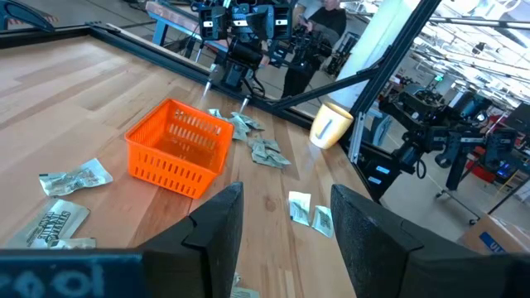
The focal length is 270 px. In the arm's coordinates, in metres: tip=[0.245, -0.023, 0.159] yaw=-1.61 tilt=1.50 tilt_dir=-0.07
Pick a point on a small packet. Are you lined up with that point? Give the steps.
Small packet: at (61, 183)
Where the gripper would land, going straight down: below the picture
Gap right in the picture ≈ -0.169 m
Gap up in the picture ≈ 0.141 m
Picture right, in the arm's axes = (cos(yaw), sin(yaw)) = (cos(-1.61), sin(-1.61)) = (-0.039, -0.999)
Picture up, in the arm's axes = (-sin(yaw), cos(yaw)) = (0.999, -0.039)
Move = gap right × picture right + gap up × picture up = -0.169 × (-0.039, -0.999) + 0.141 × (0.999, -0.039) = (0.147, 0.163) m
Target = tip + move = (0.245, -0.023) + (0.147, 0.163) = (0.392, 0.140) m
Length of the move = √(0.147² + 0.163²) = 0.219 m
Lined up (within 0.02 m)? 0.219 ≥ 0.02, so no
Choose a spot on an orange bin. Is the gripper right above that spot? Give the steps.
Orange bin: at (179, 140)
Where the gripper would land, going straight down: below the picture
Gap right in the picture ≈ -0.097 m
Gap up in the picture ≈ 0.307 m
Picture right, in the arm's axes = (cos(yaw), sin(yaw)) = (cos(-1.61), sin(-1.61)) = (-0.039, -0.999)
Picture up, in the arm's axes = (-sin(yaw), cos(yaw)) = (0.999, -0.039)
Move = gap right × picture right + gap up × picture up = -0.097 × (-0.039, -0.999) + 0.307 × (0.999, -0.039) = (0.310, 0.085) m
Target = tip + move = (0.245, -0.023) + (0.310, 0.085) = (0.555, 0.062) m
Length of the move = √(0.310² + 0.085²) = 0.321 m
Lined up (within 0.02 m)? 0.321 ≥ 0.02, so no
